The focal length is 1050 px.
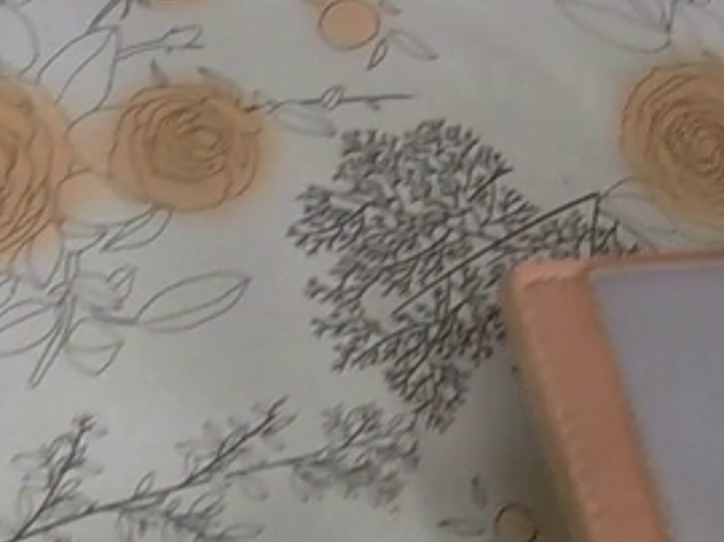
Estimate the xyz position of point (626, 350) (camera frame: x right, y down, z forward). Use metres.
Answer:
(0.041, 0.013, 0.165)

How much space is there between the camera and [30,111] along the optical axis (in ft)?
0.623

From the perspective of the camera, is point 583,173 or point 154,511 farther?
point 583,173

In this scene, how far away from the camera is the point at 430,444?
0.182 metres

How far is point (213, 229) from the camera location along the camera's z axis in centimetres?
18.9

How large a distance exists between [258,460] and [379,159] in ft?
0.205

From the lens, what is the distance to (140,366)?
0.177m

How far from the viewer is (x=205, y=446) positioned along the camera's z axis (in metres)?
0.174

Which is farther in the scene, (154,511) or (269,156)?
(269,156)

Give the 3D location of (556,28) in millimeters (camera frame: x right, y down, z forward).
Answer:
(40, -50, 221)

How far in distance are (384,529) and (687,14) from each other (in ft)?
0.428

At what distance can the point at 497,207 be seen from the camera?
0.202 meters

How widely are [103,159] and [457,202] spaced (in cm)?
6.6

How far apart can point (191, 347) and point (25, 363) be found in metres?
0.028

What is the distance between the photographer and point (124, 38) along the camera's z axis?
19.9 centimetres

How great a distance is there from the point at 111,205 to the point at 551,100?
0.295 feet

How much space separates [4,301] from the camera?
0.176 metres

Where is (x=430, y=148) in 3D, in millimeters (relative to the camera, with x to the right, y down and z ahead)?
(13, -23, 204)

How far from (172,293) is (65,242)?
0.82 inches

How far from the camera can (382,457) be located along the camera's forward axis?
179mm
